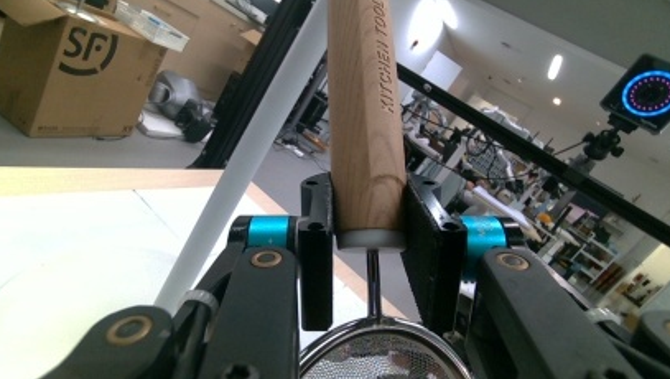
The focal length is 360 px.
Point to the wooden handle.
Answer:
(362, 116)

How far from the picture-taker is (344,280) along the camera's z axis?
56.8 cm

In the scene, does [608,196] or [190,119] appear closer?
[608,196]

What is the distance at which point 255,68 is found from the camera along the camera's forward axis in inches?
51.26

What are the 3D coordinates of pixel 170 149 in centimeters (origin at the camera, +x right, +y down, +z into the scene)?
(-95.9, -23.5, 207.2)

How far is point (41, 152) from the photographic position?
1.422m

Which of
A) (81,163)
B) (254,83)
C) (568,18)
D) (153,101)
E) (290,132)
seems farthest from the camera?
(568,18)

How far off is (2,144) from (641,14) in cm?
602.8

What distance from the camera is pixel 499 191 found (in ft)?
10.946

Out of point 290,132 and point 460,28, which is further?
point 460,28

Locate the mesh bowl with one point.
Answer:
[371,363]

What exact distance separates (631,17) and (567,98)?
1079 millimetres

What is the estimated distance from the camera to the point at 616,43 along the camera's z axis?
4.390 meters

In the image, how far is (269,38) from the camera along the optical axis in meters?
1.263

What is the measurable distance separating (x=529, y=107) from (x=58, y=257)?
18.319 ft

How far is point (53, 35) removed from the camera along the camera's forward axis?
1.322 meters

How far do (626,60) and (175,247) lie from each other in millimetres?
5713

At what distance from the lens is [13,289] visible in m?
0.249

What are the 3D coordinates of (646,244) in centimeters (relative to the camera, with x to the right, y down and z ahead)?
(440.2, 78.0, 503.9)
